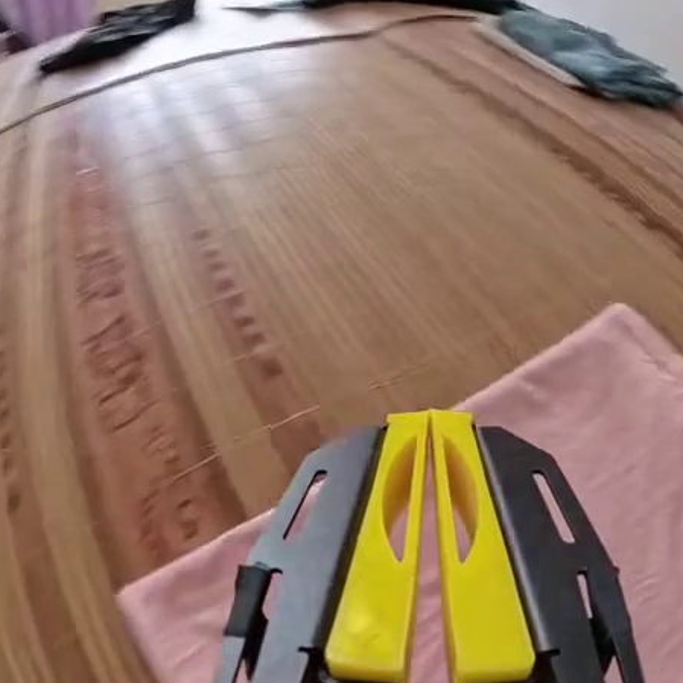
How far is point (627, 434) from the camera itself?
11.22 inches

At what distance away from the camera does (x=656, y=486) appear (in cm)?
25.7

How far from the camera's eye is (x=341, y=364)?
347mm

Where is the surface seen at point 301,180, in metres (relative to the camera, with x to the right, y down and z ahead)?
(-0.052, -0.196, 0.516)

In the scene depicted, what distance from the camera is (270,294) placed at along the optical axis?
0.398m

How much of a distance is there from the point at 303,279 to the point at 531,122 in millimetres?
508

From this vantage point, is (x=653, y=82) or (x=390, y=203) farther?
(x=653, y=82)

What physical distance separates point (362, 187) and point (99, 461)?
1.294 ft

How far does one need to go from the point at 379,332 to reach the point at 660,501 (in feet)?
0.886

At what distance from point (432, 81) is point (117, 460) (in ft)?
2.589

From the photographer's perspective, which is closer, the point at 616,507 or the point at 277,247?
the point at 616,507

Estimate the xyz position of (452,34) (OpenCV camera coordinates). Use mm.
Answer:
(236, -788, 928)

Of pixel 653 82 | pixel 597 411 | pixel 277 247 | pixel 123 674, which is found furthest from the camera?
pixel 653 82

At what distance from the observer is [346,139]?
0.583 m

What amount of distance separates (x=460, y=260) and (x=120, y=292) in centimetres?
33.8

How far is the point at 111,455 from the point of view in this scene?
30.4cm

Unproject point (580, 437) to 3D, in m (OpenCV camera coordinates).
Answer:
(0.182, 0.070, 0.288)

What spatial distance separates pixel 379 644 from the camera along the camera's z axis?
5.9cm

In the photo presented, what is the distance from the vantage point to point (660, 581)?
214 mm

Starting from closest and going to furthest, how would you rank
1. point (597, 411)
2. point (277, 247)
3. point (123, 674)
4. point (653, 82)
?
point (123, 674) → point (597, 411) → point (277, 247) → point (653, 82)

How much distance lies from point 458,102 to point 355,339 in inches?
21.52

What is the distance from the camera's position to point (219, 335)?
0.370 meters

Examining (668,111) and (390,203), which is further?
(668,111)
